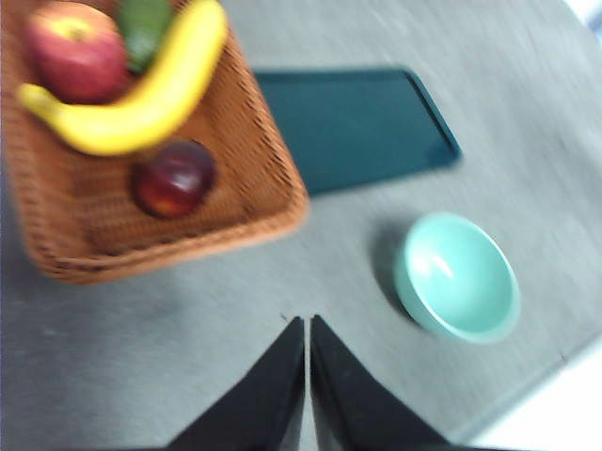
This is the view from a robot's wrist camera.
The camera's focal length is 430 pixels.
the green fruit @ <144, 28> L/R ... Left
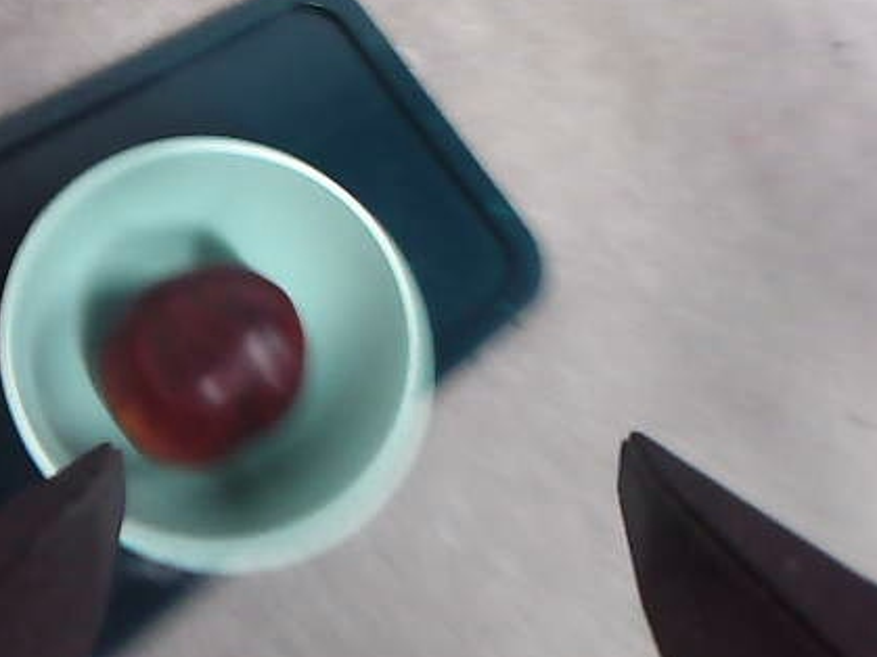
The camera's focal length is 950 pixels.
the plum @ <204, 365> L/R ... Left
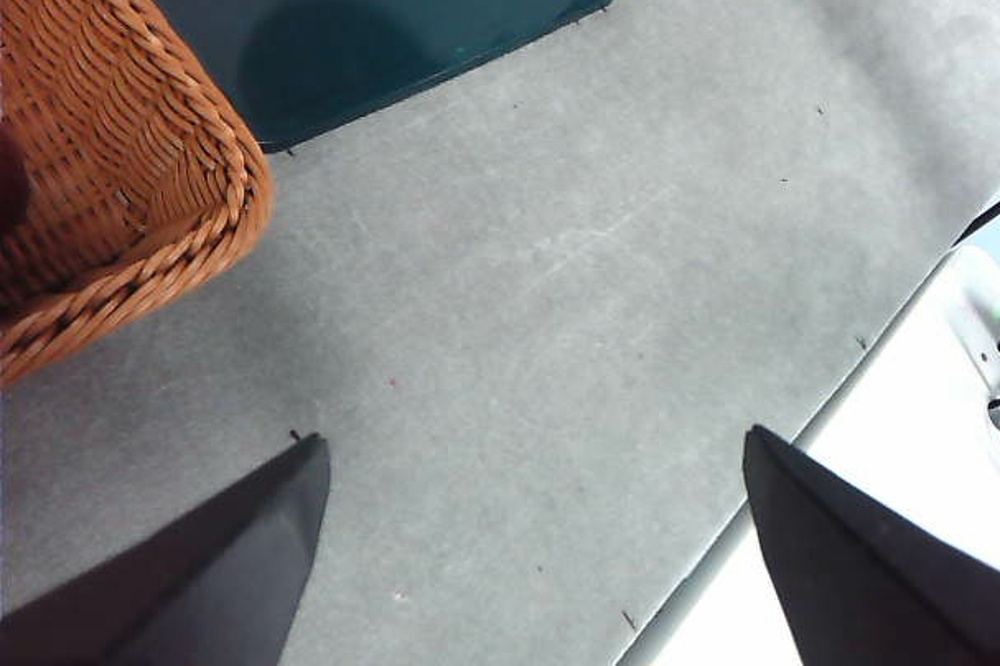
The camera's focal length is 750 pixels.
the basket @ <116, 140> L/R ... Left
